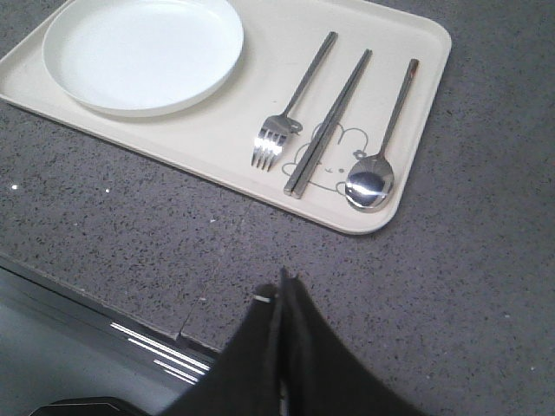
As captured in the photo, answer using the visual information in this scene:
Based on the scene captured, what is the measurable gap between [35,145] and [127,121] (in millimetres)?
76

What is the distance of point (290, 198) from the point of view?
0.336 m

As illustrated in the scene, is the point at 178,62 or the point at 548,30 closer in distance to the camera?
the point at 178,62

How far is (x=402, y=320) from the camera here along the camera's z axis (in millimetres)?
291

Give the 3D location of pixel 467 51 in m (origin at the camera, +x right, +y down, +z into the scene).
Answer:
(0.193, -0.147, 0.432)

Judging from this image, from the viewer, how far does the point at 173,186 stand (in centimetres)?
34.3

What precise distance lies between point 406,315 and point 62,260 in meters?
0.245

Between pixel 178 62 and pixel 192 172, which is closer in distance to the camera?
pixel 192 172

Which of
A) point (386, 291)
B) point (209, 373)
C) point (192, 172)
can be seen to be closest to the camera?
point (209, 373)

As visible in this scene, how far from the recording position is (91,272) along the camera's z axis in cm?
30.5

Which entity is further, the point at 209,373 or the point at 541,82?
the point at 541,82

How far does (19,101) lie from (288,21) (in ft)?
0.881

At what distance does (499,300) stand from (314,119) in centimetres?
20.4

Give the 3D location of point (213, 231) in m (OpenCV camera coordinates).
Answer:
(-0.046, 0.026, 0.323)

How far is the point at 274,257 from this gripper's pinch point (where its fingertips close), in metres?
0.197

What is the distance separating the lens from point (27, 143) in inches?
14.30

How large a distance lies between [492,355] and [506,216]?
0.110 m

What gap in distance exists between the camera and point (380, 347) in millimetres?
281

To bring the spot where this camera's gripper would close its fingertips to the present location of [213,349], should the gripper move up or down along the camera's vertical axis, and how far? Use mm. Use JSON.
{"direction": "down", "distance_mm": 67}

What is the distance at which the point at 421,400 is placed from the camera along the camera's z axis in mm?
265

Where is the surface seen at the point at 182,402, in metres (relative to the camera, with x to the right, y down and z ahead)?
(-0.014, 0.031, 0.064)

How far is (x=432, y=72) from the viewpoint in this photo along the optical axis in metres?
0.412

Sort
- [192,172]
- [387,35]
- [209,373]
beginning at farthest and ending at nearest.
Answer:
[387,35], [192,172], [209,373]

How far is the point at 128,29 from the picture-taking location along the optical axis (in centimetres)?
43.4

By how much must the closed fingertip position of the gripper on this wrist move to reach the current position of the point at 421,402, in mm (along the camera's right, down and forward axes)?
(87, 94, 149)

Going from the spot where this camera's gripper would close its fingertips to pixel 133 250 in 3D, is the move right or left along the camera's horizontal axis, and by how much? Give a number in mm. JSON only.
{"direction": "left", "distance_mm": 106}

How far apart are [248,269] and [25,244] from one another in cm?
16.4
